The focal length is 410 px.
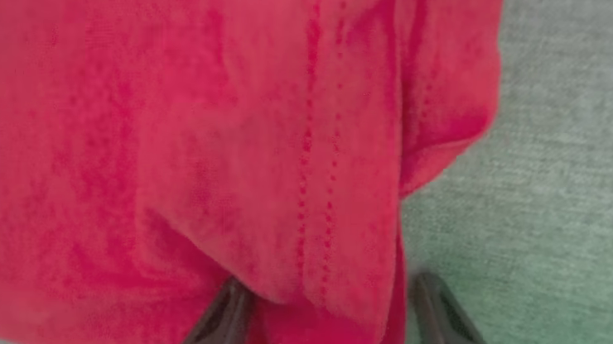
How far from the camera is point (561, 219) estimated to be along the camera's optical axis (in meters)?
0.082

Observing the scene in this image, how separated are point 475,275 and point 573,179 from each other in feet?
0.093

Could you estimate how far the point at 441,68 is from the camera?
0.081 m

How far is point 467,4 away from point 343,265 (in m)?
0.057

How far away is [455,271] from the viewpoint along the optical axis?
86 millimetres

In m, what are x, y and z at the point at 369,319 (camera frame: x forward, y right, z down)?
(0.081, 0.013, 0.030)

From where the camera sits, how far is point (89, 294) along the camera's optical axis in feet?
0.322

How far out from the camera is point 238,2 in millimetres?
89

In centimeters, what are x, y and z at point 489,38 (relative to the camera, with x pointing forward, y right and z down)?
(8.3, 3.7, -2.7)

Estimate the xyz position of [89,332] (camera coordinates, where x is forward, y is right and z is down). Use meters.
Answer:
(0.100, -0.054, 0.040)

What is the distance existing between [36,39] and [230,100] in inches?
2.19

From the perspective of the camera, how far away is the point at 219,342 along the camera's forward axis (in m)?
0.075

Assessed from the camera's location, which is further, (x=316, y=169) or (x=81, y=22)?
(x=81, y=22)

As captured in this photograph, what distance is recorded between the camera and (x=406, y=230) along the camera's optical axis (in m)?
0.088

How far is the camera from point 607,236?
0.080 meters

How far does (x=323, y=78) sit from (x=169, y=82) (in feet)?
0.120

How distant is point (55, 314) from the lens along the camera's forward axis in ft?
0.329

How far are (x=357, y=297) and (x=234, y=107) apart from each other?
4.7cm

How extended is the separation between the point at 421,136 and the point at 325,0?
0.032m
